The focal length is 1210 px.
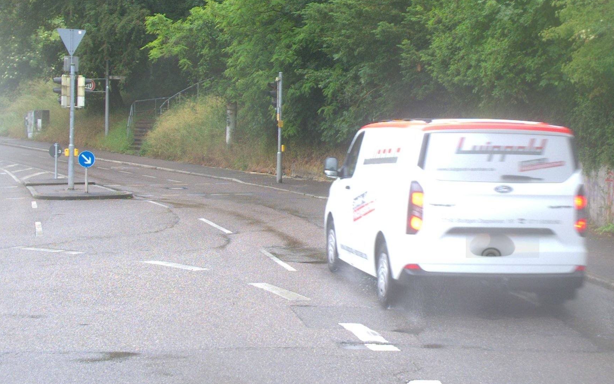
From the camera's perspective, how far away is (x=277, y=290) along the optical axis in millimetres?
13718

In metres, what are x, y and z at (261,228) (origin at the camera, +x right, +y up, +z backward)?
(-0.85, -0.67, -22.55)

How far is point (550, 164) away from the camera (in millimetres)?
11059

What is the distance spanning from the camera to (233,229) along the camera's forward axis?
72.9ft

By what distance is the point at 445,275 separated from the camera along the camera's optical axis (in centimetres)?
1088

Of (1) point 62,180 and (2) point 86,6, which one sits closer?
(1) point 62,180

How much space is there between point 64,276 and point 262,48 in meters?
22.6

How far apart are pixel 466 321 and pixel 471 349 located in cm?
92

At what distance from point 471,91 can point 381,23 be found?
384 centimetres

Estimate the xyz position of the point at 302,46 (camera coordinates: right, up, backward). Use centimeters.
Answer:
(-13, 439, -3666)

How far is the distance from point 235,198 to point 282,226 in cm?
816

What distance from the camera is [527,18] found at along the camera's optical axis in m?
22.3

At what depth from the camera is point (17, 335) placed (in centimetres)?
1064

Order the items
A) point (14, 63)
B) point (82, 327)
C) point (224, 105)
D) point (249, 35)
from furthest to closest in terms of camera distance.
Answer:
1. point (14, 63)
2. point (224, 105)
3. point (249, 35)
4. point (82, 327)

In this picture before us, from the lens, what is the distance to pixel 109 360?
934cm

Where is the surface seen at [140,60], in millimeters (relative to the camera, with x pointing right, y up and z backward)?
(-7479, 5864, -54227)

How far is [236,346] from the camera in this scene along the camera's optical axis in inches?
393

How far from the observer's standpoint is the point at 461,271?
10985 millimetres

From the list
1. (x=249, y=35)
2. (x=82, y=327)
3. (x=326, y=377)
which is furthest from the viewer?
(x=249, y=35)

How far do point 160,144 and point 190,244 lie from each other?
29815mm

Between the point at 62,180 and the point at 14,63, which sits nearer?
the point at 62,180

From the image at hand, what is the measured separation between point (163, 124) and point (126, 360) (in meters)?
44.9

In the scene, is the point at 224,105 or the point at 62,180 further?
the point at 224,105
